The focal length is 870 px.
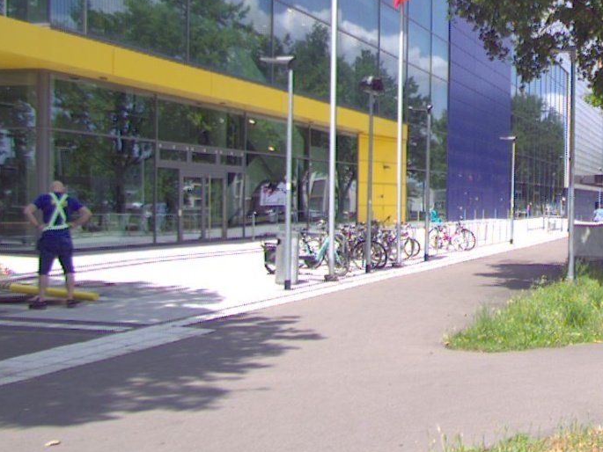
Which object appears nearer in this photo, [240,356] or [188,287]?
[240,356]

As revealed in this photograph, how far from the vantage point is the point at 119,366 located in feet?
30.0

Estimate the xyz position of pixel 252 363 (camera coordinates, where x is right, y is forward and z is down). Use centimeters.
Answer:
(-46, 915, 133)

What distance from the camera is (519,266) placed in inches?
868

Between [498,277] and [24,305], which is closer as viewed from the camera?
[24,305]

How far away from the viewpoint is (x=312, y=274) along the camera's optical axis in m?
19.1

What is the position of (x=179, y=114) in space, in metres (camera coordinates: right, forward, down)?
(-7.01, 55.26, -6.43)

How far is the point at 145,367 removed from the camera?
9.05 m

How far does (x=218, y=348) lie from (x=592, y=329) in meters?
4.54

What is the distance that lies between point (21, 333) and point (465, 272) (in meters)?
11.1

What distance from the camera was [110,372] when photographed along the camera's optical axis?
8867mm

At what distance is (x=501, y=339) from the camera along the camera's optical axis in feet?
33.0

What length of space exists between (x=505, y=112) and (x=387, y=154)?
2443 cm

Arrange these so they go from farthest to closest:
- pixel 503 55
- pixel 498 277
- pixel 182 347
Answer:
pixel 498 277 → pixel 503 55 → pixel 182 347

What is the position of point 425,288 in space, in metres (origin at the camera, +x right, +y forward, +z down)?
(2.37, 16.60, 1.16)

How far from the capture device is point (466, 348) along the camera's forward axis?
9884mm

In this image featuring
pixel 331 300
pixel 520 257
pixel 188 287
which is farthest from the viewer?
pixel 520 257

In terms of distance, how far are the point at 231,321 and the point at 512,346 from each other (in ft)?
13.5

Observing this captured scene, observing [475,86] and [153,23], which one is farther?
[475,86]

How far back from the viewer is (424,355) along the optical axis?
943 cm

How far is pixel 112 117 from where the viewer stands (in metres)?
51.5

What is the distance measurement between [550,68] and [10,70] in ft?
43.4

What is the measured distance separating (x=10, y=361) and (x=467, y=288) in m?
9.09
